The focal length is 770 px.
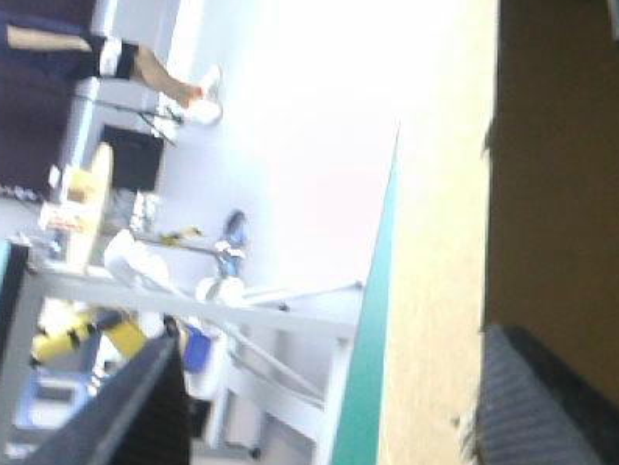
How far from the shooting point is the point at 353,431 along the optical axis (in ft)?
2.34

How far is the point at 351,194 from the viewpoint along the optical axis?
2.71 m

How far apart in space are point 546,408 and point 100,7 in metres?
6.30

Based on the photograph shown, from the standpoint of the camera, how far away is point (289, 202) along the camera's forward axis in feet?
10.70

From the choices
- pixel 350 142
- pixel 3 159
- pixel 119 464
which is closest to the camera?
pixel 119 464

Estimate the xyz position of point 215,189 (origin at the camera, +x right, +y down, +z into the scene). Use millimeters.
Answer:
(-529, -244, 4360)

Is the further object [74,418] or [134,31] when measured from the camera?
[134,31]

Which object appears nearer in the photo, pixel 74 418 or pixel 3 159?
pixel 74 418

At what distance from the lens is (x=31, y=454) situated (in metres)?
0.09

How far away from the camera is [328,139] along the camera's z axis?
9.895 feet

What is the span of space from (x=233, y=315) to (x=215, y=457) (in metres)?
1.32

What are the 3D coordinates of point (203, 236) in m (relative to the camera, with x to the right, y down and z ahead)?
(-0.598, 0.020, 4.372)

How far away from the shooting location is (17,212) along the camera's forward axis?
542.9 centimetres

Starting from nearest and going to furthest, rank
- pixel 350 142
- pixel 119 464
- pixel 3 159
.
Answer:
pixel 119 464
pixel 350 142
pixel 3 159

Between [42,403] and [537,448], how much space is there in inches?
192.96

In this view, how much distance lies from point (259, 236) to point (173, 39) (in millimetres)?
2911

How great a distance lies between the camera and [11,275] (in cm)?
187.1

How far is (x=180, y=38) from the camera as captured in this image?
583.2 cm

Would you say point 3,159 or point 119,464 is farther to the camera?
point 3,159

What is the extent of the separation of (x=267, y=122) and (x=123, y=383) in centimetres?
369.2

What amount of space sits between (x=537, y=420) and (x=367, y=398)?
621 mm

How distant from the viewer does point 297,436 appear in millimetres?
2767

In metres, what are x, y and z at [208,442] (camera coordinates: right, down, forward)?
(-0.399, 0.826, 3.120)
